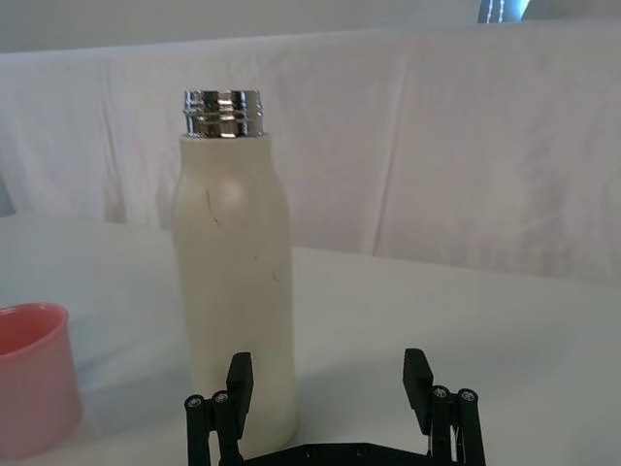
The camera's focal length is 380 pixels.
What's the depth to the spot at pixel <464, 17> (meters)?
About 0.664 m

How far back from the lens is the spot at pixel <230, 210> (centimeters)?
About 18.7 cm

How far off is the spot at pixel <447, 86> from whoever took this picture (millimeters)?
About 502 mm

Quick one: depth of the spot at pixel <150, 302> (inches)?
About 17.3 in

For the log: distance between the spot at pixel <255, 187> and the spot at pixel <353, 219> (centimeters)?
About 42.2 cm

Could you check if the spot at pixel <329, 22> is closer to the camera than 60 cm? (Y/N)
N

